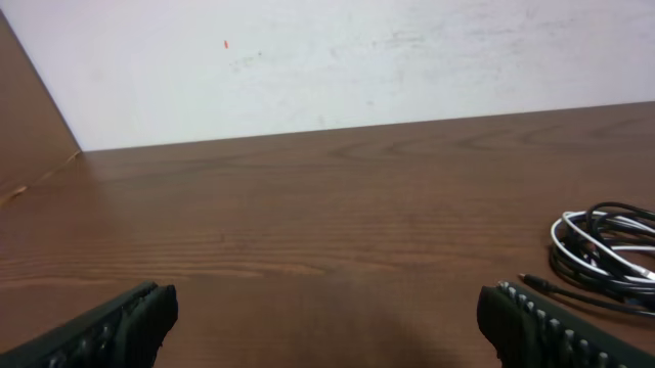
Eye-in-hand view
Depth check: which is nearer the camera, the spot at (396, 241) or the spot at (255, 222)? -> the spot at (396, 241)
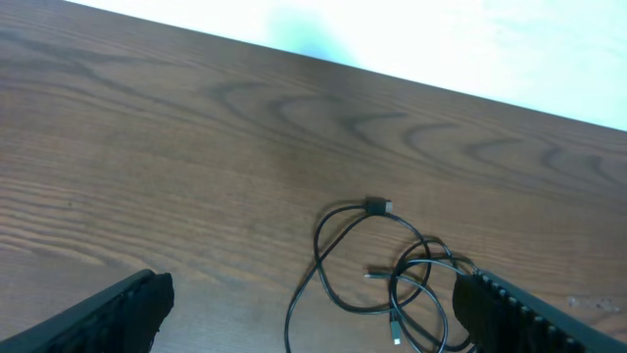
Depth check: which is nearer the camera, the spot at (334, 269) or the spot at (499, 137)? -> the spot at (334, 269)
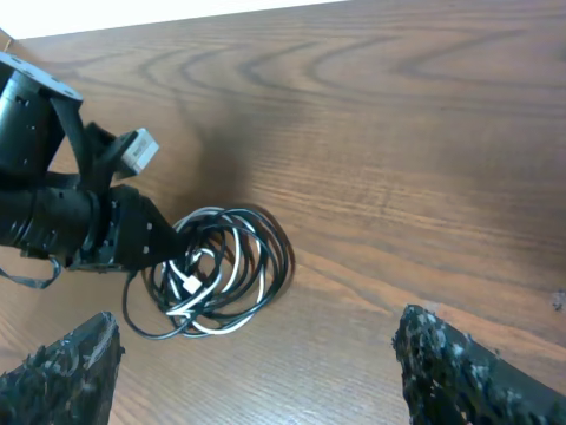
Depth check: which is nearer the camera, the spot at (214, 319) or the spot at (111, 93)? -> the spot at (214, 319)
